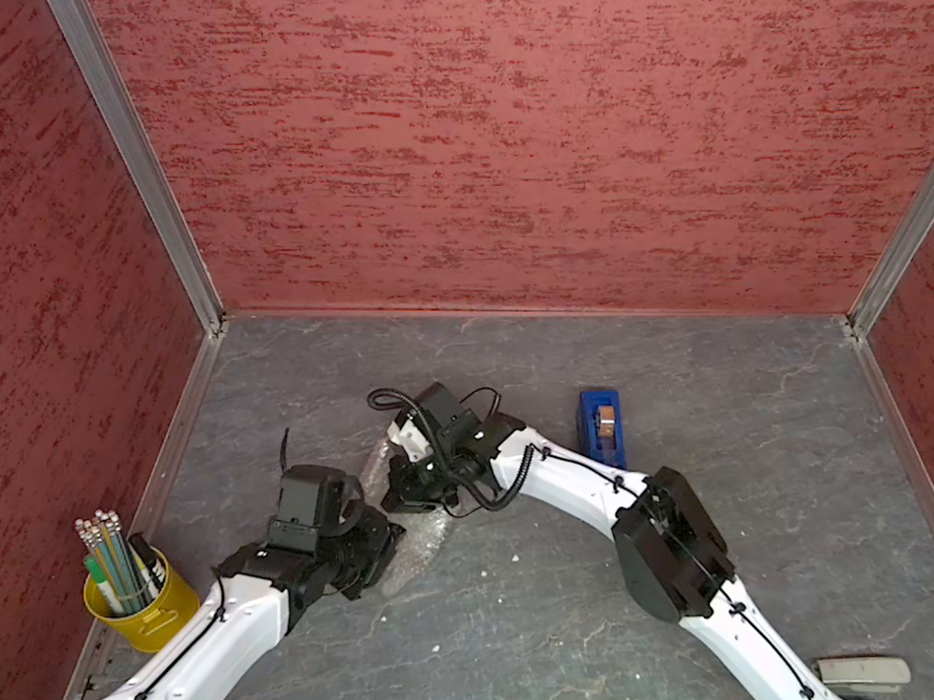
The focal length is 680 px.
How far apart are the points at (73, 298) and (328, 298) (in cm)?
43.8
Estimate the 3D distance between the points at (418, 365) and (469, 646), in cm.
48.4
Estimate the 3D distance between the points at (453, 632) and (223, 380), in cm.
59.3
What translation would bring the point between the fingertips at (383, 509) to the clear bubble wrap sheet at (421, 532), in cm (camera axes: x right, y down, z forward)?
5.9, 2.5, -3.2
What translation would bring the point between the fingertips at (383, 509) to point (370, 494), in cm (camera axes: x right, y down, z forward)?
-1.9, -2.2, -0.1
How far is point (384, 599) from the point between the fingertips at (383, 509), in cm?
13.2
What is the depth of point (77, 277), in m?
0.88
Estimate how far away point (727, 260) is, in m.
1.17
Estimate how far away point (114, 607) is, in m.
0.82
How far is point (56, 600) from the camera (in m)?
0.85
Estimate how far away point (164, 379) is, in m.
1.11
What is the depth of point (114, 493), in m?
0.97
